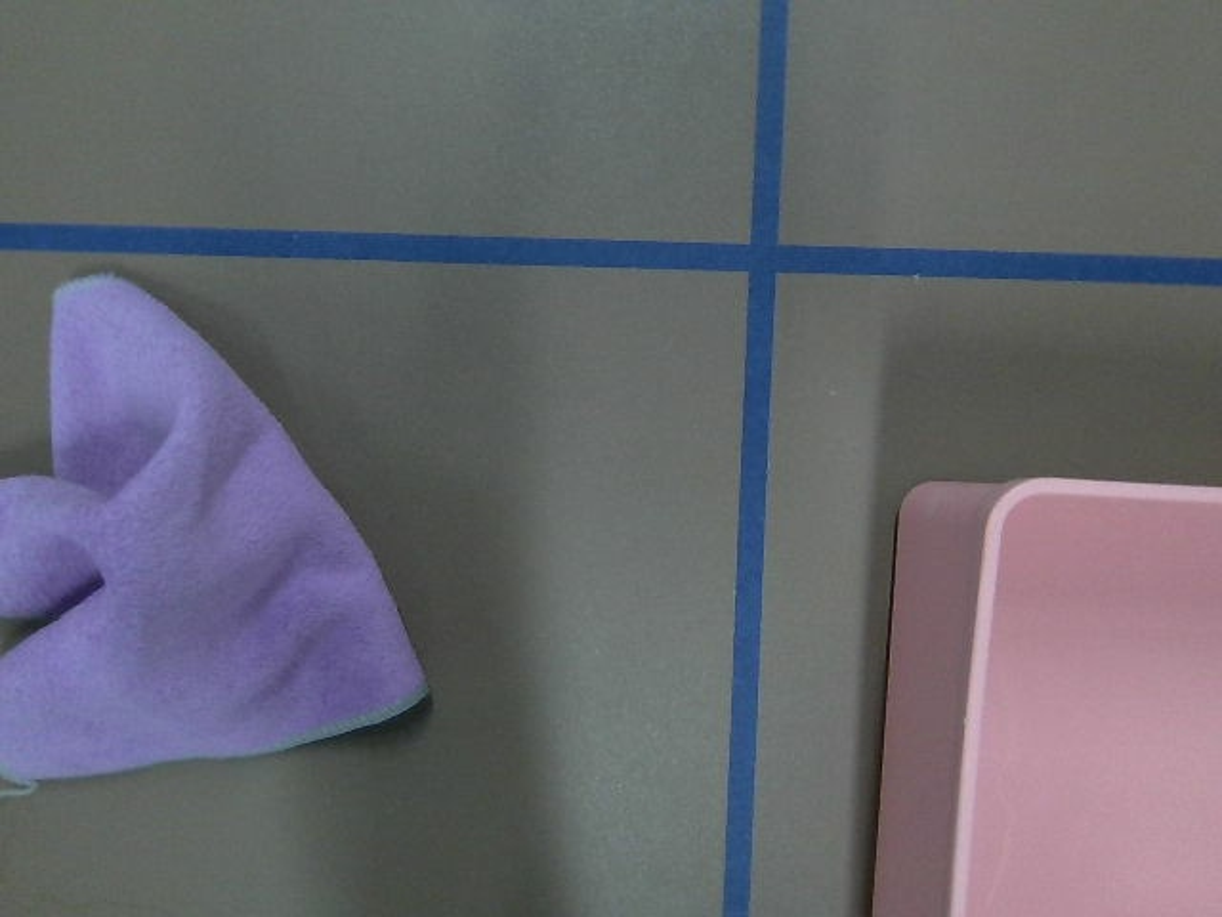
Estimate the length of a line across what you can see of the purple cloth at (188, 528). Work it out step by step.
Actual size ≈ 16.4 cm
Edge pixels: (160, 305), (217, 756)
Size in the image = √((217 − 160)² + (756 − 305)²) = 455 px
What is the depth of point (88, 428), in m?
0.32
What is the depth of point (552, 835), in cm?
33.9
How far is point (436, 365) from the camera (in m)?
0.33
